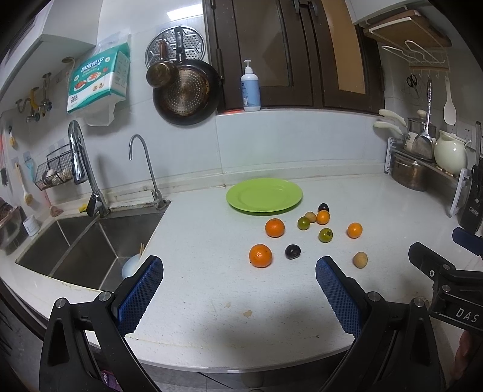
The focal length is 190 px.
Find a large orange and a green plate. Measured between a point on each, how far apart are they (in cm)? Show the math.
Large orange: at (260, 253), depth ≈ 29.3 cm
Green plate: at (257, 195), depth ≈ 54.6 cm
Difference across the image ≈ 10.9 cm
Depth difference = 54.6 - 29.3 = 25.3 cm
Distance = √(difference across the image² + depth difference²) = √(10.9² + 25.3²) = 27.5 cm
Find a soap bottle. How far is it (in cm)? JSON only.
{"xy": [250, 89], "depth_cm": 51.2}
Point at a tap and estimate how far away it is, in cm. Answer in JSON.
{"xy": [83, 173], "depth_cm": 39.2}
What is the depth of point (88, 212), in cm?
49.9
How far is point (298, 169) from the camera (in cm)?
62.9
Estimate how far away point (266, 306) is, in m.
0.237
